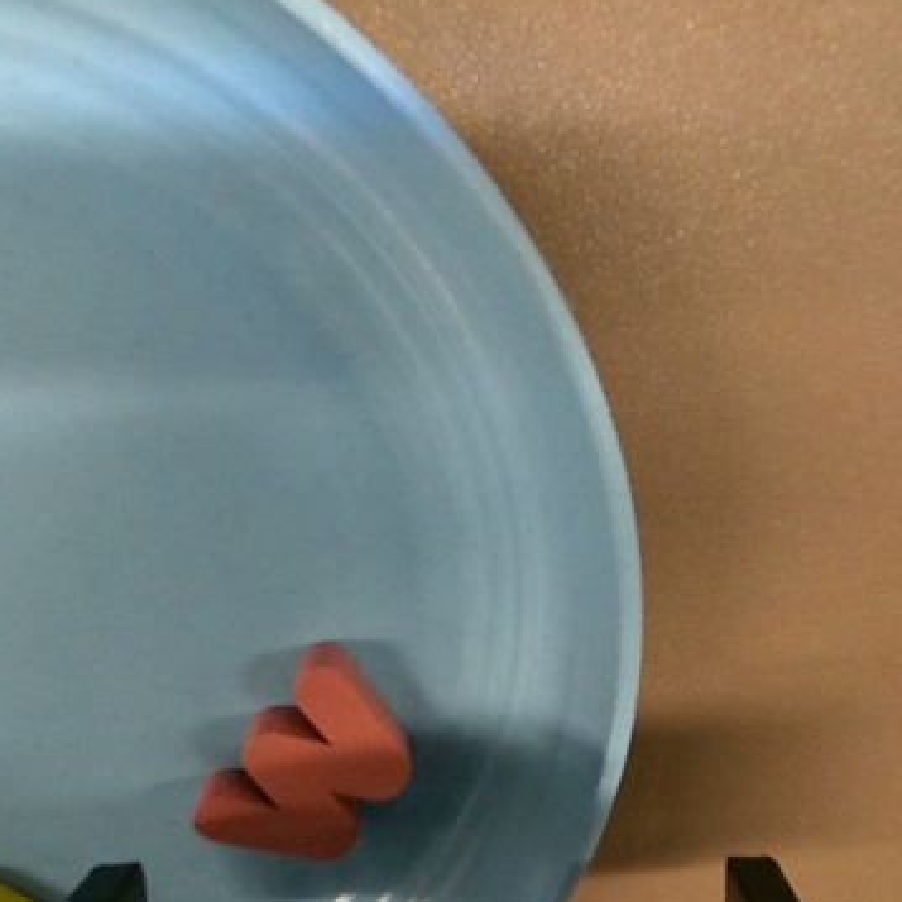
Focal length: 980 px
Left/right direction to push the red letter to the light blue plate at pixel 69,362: left.
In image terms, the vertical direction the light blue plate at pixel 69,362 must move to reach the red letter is down.
